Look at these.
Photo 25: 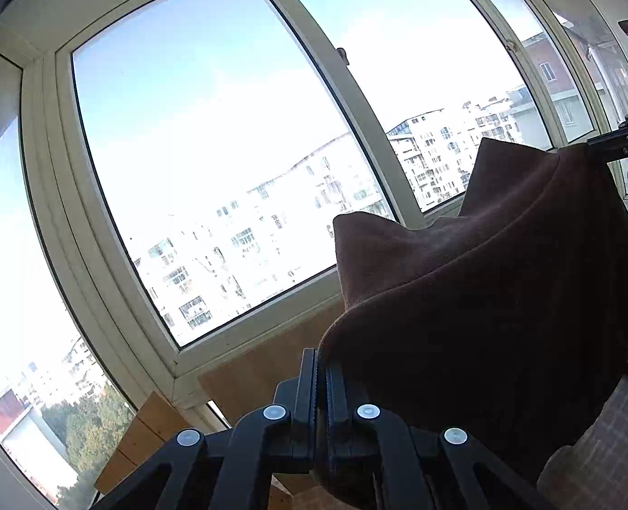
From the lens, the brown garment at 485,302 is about 9.7 cm away.
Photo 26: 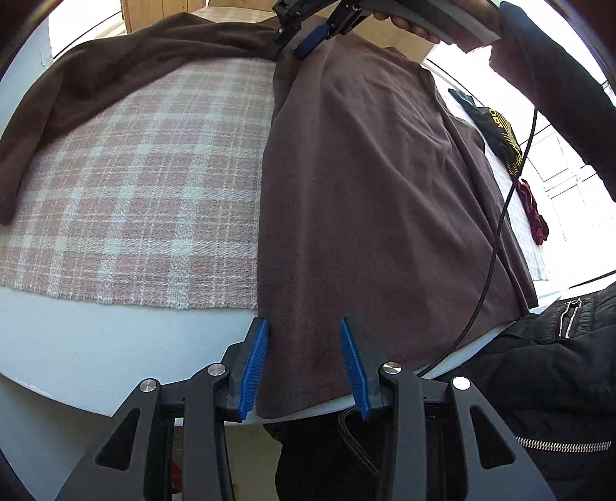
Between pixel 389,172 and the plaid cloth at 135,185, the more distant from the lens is pixel 389,172.
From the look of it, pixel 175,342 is 10.1 cm from the camera.
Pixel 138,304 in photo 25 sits 44.6 cm from the camera.
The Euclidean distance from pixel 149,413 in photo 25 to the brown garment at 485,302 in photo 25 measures 49.8 cm.
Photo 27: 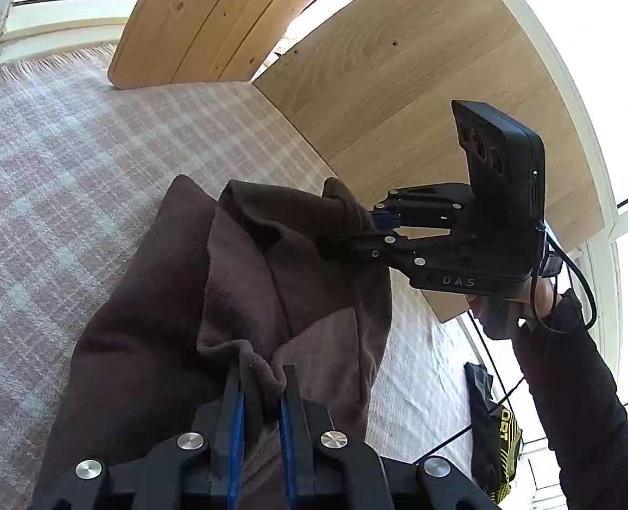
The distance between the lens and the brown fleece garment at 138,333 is 12.0 cm.
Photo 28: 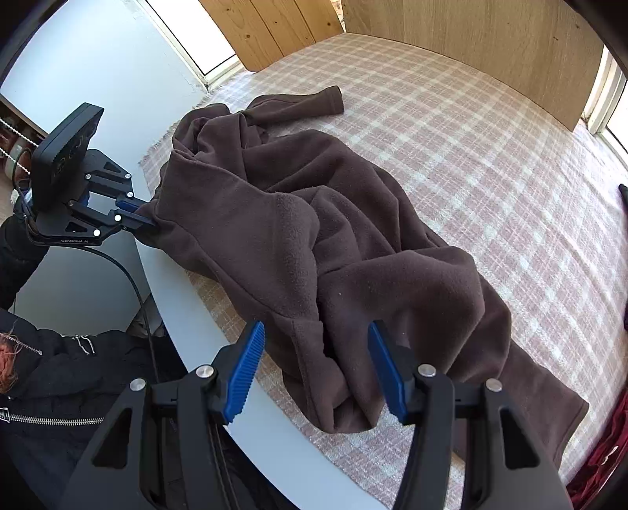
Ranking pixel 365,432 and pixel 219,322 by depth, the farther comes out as pixel 219,322.
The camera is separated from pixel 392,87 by 26.6 cm.
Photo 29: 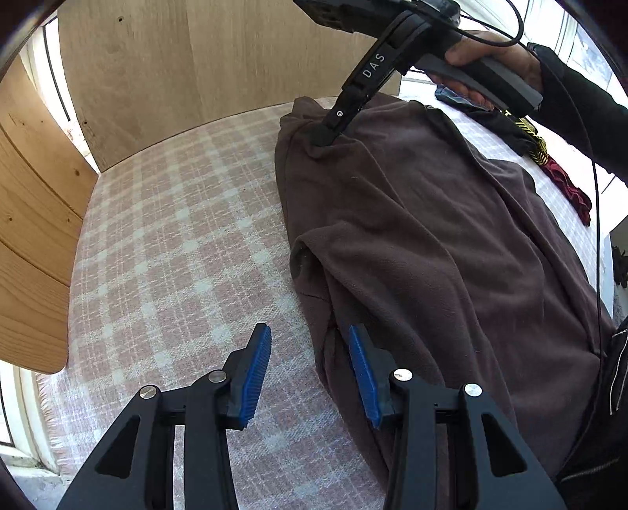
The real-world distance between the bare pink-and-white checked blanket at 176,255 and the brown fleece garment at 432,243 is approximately 18.0 cm.
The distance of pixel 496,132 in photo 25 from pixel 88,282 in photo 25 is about 105.0 cm.
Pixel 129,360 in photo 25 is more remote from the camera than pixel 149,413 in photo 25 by 7.1 cm.
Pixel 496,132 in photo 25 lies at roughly 59.6 cm from the camera.
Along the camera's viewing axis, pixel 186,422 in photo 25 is 40.4 cm out.
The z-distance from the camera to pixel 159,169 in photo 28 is 37.8 cm.
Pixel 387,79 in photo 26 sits 25.3 cm from the camera.
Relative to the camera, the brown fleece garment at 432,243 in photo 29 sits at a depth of 14.4 cm.
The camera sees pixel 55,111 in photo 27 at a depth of 14.3 cm.
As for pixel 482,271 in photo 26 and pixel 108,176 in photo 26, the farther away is pixel 482,271 in photo 26.
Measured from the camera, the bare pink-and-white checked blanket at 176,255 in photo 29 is 16.1 cm away.
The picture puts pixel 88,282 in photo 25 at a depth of 41.8 cm.
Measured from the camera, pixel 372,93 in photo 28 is 27.2 cm away.
